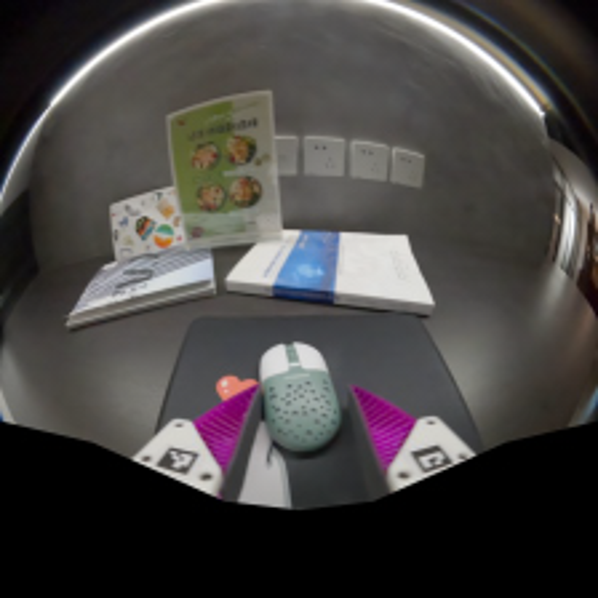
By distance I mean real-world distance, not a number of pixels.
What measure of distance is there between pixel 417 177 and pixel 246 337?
52.1 cm

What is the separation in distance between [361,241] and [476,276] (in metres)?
0.292

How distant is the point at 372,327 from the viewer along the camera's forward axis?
0.909ft

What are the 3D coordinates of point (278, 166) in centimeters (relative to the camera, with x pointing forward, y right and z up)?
(43.6, -4.3, 27.7)

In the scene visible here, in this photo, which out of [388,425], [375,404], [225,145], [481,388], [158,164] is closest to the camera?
[388,425]

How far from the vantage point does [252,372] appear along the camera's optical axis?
219 mm

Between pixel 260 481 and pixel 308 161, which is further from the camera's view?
pixel 308 161

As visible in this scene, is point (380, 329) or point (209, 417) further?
point (380, 329)

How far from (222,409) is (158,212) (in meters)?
0.499

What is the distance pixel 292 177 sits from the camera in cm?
45.5

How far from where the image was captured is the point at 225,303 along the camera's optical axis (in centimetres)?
32.0

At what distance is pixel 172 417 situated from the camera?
166mm

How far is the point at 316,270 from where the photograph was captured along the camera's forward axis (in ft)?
1.132

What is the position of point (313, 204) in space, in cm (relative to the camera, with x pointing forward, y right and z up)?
(49.2, 3.2, 21.0)

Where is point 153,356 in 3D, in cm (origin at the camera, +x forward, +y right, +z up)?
(22.9, -17.1, -6.8)

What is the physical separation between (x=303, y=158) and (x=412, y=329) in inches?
15.56

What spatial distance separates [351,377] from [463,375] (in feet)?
0.460

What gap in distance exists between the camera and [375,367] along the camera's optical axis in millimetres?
226

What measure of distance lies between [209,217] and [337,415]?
1.373 feet

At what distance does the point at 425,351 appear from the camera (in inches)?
9.41

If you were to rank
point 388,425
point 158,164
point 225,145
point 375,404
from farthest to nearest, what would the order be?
1. point 158,164
2. point 225,145
3. point 375,404
4. point 388,425

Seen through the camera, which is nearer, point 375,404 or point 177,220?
point 375,404

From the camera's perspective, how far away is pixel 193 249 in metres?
0.450
